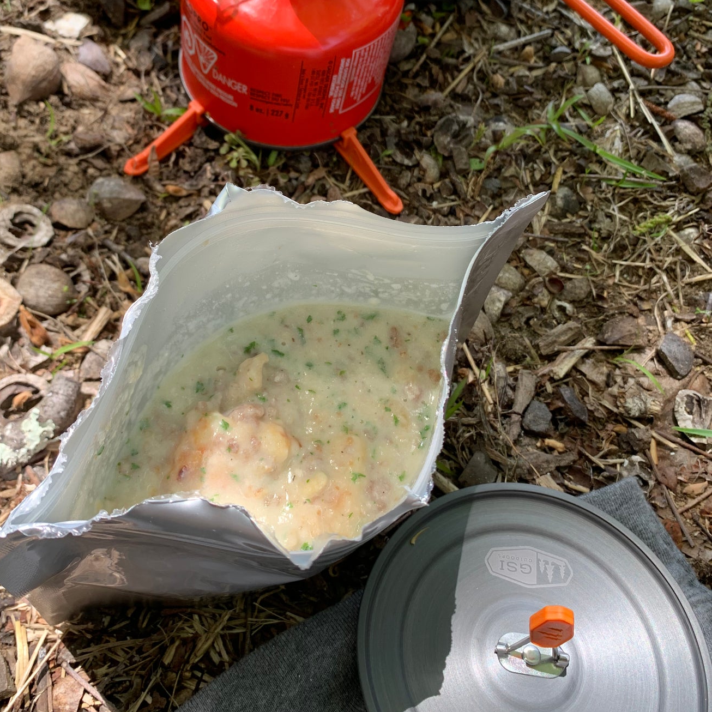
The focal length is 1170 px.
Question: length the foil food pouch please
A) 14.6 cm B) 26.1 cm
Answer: B

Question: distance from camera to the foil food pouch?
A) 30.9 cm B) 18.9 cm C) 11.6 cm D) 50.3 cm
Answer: D

